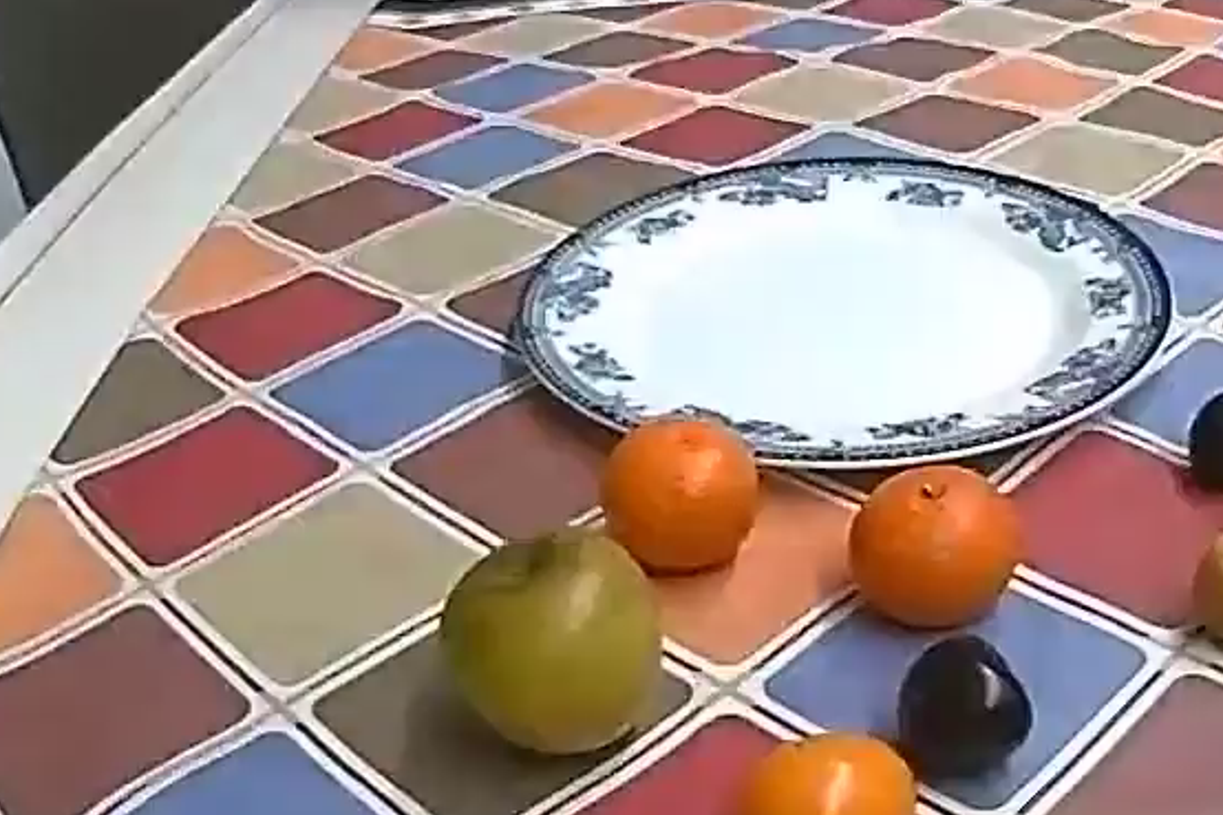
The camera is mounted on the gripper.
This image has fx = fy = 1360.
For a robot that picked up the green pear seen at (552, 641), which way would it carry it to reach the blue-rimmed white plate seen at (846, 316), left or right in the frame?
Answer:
right
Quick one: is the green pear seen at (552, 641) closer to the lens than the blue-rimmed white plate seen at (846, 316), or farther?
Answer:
closer
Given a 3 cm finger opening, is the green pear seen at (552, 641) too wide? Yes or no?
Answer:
yes
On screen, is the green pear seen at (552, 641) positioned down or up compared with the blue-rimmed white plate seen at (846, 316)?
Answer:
down
